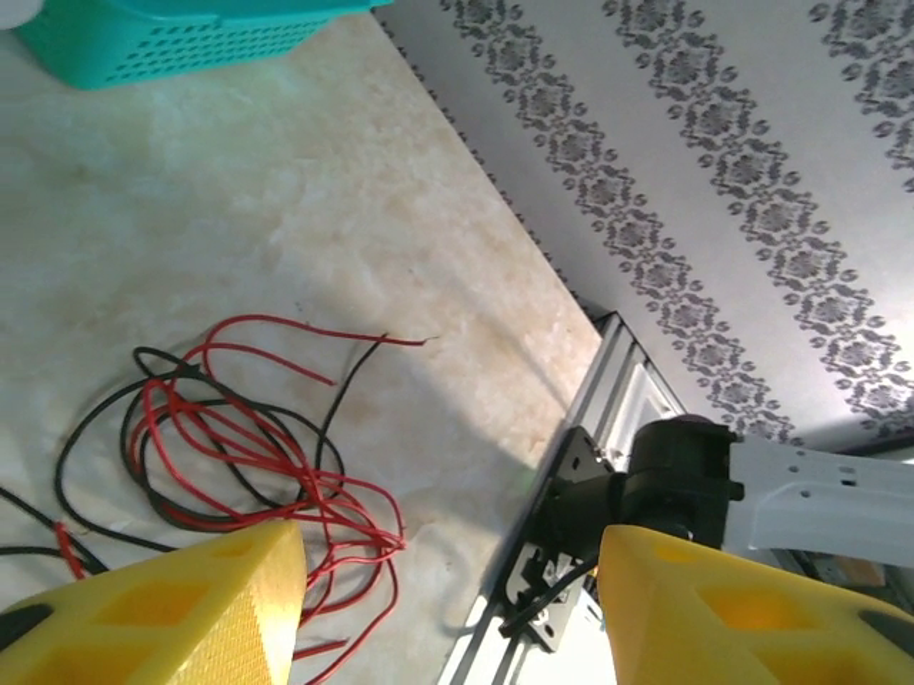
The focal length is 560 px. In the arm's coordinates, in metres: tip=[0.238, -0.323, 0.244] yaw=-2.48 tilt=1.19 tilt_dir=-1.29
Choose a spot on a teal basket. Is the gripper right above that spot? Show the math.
Teal basket: at (96, 43)
Where the gripper would land: (84, 644)
Offset right in the picture ≈ -0.098 m (measured parallel to the ground, though from here the point appears right of the landing spot)
Offset up in the picture ≈ 0.258 m
Picture right, in the arm's axes = (cos(yaw), sin(yaw)) = (cos(-2.48), sin(-2.48)) = (-0.789, -0.614)
Picture up, in the arm's axes = (-sin(yaw), cos(yaw)) = (0.614, -0.789)
Move = offset right × picture right + offset up × picture up = -0.098 × (-0.789, -0.614) + 0.258 × (0.614, -0.789) = (0.236, -0.143) m
Target = tip + move = (0.238, -0.323) + (0.236, -0.143) = (0.474, -0.466) m
Length of the move = √(0.236² + (-0.143)²) = 0.276 m
Lined up (within 0.02 m)? 0.276 ≥ 0.02, so no
